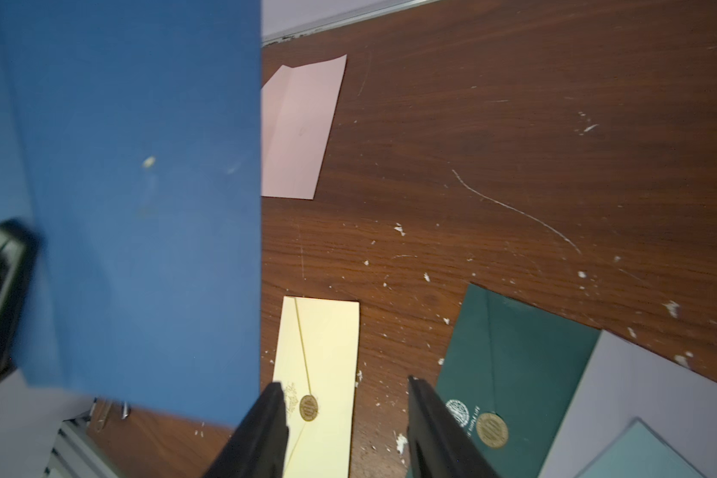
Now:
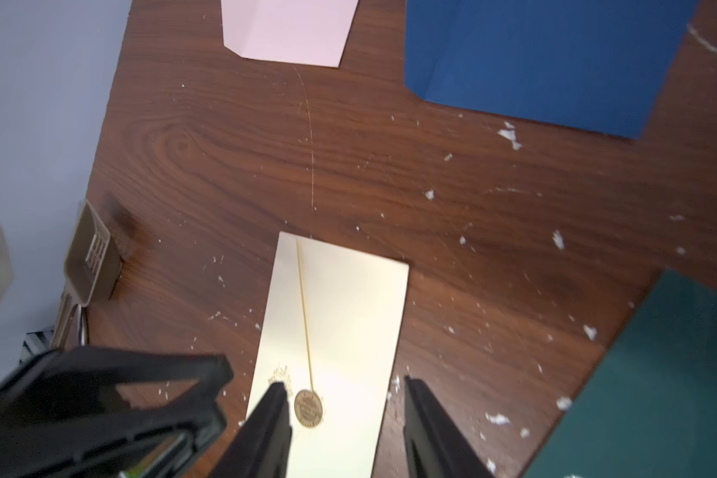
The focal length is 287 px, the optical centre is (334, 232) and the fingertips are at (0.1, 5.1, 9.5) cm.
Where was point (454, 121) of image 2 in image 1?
[374, 224]
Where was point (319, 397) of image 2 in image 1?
[315, 398]
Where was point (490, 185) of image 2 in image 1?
[394, 254]
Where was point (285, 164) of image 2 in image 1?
[284, 254]
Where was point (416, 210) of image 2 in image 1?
[360, 272]
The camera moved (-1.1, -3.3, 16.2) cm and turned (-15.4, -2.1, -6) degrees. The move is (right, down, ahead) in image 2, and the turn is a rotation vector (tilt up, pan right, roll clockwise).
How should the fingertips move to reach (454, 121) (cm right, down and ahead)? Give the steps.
Match in image 1: (374, 224)
Lens distortion: small
Without the rotation = (374, 224) rotated by (15.4, 2.1, 6) degrees = (392, 149)
Disparity in x = 392 − 454 = -62 px
Pixels from centre = 392 − 334 = 58 px
Depth = (focal length × move right − pixels from centre × move ahead) ÷ disparity = (287 × (-1.1) − 58 × 16.2) ÷ (-62) = (-315.7 − 939.6) ÷ (-62) = -1255.3 ÷ (-62) = 20.2 cm
Right of the camera ≈ 8.5 cm
Down from the camera ≈ -7.3 cm
From the fingertips = (right, down, depth) − fingertips = (8.5, -7.3, 20.2) − (0.1, 5.1, 9.5) = (8.4, -12.4, 10.7) cm
Would the fingertips close on that exact spot? no
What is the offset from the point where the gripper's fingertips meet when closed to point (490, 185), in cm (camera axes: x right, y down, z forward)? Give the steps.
Match in image 1: (394, 254)
Lens distortion: small
Without the rotation = (394, 254) rotated by (15.4, 2.1, 6) degrees = (407, 183)
Disparity in x = 407 − 490 = -83 px
Pixels from centre = 407 − 334 = 73 px
Depth = (focal length × move right − pixels from centre × move ahead) ÷ disparity = (287 × (-1.1) − 73 × 16.2) ÷ (-83) = (-315.7 − 1182.6) ÷ (-83) = -1498.3 ÷ (-83) = 18.1 cm
Right of the camera ≈ 9.8 cm
Down from the camera ≈ -2.8 cm
From the fingertips = (right, down, depth) − fingertips = (9.8, -2.8, 18.1) − (0.1, 5.1, 9.5) = (9.7, -7.9, 8.6) cm
Would the fingertips close on that exact spot? no
